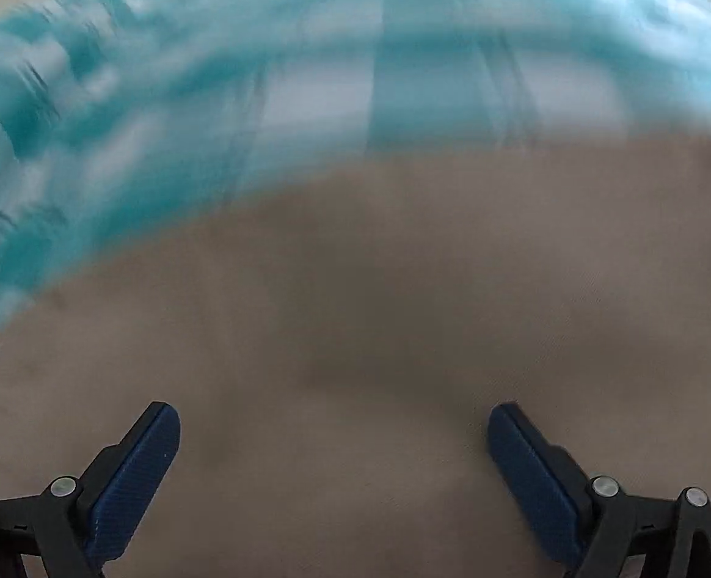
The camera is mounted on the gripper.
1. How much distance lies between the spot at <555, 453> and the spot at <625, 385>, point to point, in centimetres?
4.9 centimetres
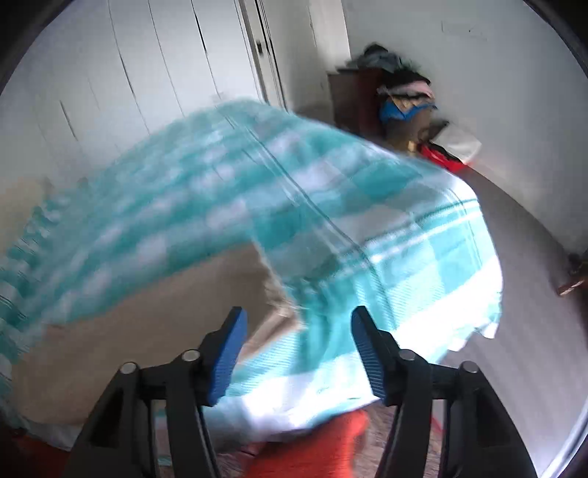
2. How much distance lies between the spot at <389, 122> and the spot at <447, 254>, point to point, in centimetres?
149.6 centimetres
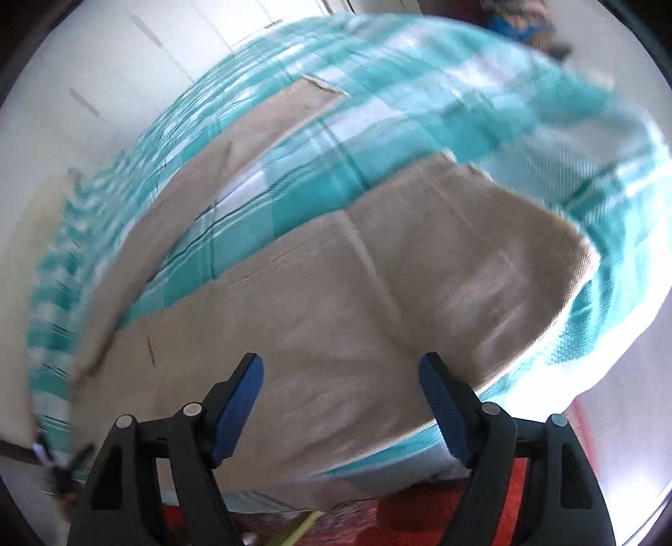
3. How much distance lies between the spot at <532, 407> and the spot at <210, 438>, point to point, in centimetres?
19.8 centimetres
